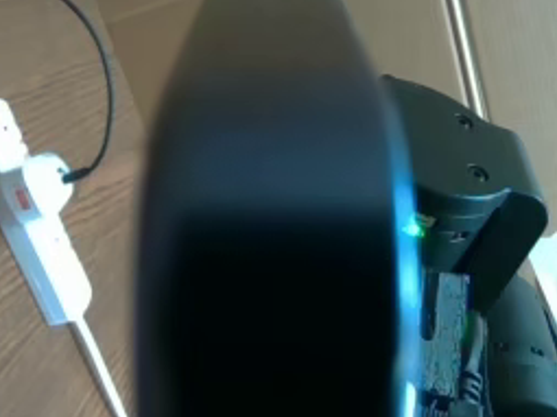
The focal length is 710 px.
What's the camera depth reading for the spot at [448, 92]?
The depth is 914 millimetres.
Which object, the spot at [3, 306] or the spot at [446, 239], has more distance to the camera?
The spot at [3, 306], by depth.
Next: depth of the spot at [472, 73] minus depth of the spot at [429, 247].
It's 689 millimetres farther away.
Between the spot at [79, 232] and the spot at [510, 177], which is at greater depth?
The farther one is the spot at [79, 232].
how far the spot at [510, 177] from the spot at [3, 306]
Approximately 484 millimetres.
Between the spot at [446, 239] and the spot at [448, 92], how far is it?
Looks like 736 millimetres.
